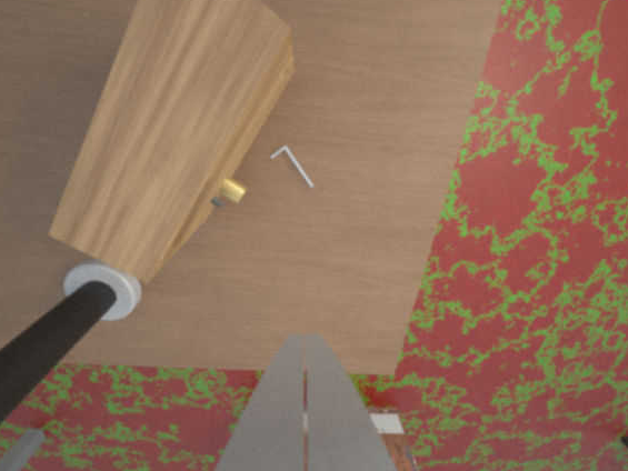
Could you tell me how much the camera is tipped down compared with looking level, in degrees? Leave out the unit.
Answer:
68
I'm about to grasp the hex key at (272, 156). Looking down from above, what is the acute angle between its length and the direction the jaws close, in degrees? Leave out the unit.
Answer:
55
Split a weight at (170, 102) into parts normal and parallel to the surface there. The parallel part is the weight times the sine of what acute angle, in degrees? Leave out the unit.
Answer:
0
